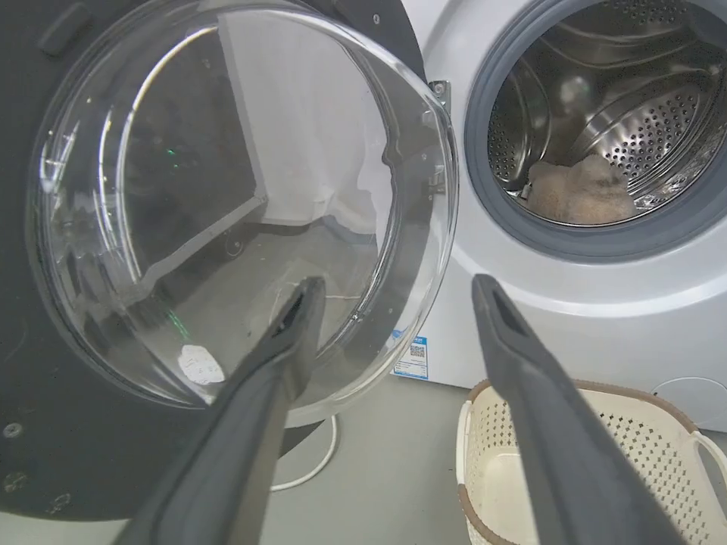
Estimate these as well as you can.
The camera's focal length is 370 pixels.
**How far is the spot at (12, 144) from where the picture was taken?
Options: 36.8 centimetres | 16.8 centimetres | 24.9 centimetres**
16.8 centimetres

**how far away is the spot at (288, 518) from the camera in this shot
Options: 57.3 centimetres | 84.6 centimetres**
57.3 centimetres

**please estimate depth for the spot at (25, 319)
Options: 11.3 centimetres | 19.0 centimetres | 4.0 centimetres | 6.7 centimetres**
19.0 centimetres

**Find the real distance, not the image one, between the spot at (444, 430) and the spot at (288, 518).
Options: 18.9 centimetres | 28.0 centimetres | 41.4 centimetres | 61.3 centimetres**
28.0 centimetres

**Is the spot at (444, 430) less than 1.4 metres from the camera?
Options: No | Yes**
Yes

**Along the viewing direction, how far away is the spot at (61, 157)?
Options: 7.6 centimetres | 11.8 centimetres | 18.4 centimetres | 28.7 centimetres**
18.4 centimetres

